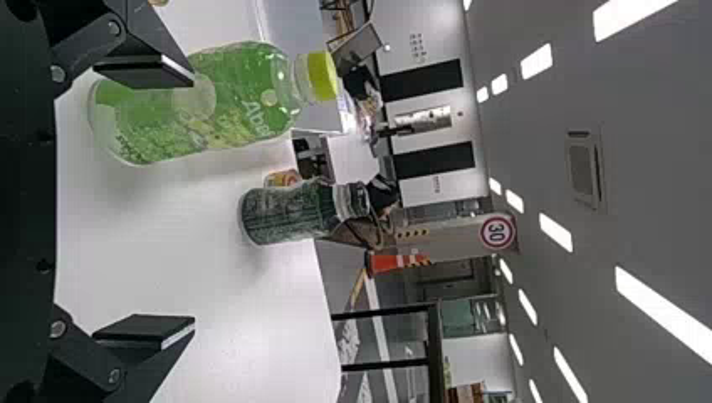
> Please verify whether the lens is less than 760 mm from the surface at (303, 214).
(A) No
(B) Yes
(B) Yes
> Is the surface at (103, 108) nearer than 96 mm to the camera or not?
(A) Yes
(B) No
(B) No
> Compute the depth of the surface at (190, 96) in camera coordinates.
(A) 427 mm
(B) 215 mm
(B) 215 mm
